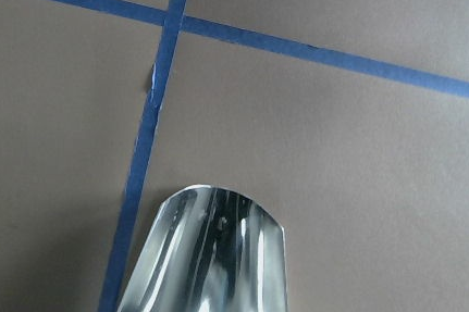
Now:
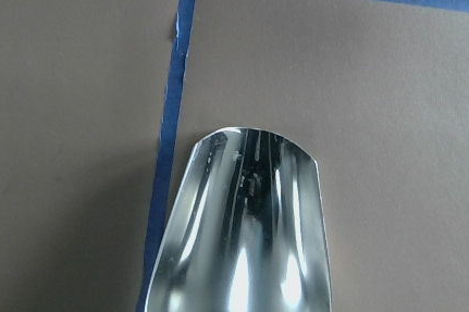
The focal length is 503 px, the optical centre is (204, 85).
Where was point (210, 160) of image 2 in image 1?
[176, 218]
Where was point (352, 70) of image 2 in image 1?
[322, 136]
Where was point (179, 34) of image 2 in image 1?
[154, 85]
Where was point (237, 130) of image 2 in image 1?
[206, 189]
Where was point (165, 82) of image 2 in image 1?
[136, 133]
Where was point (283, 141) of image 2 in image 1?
[250, 203]
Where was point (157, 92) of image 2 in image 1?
[126, 143]
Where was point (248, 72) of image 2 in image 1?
[221, 130]
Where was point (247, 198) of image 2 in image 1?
[212, 258]
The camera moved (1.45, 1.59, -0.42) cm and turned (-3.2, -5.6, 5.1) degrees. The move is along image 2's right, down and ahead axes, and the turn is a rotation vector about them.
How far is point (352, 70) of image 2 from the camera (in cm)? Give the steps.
Match in image 1: (322, 136)
Lens distortion: small
Without the rotation = (322, 136) rotated by (3.2, 5.6, -5.1) degrees = (378, 96)
Parallax in x = 378 - 352 = 26 px
Pixels from centre = 378 - 204 = 174 px
Depth = (focal length * move right - pixels from centre * move ahead) / parallax = (503 * 1.45 - 174 * (-0.42)) / 26 = (729.35 - (-73.08)) / 26 = 802.43 / 26 = 30.9 cm
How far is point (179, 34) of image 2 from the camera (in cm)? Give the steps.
Match in image 1: (154, 85)
Lens distortion: small
Without the rotation = (154, 85) rotated by (3.2, 5.6, -5.1) degrees = (202, 59)
Parallax in y = 59 - 34 = 25 px
Pixels from centre = 59 - 85 = -26 px
Depth = (focal length * move down - pixels from centre * move ahead) / parallax = (503 * 1.59 - (-26) * (-0.42)) / 25 = (799.77 - 10.92) / 25 = 788.85 / 25 = 31.6 cm
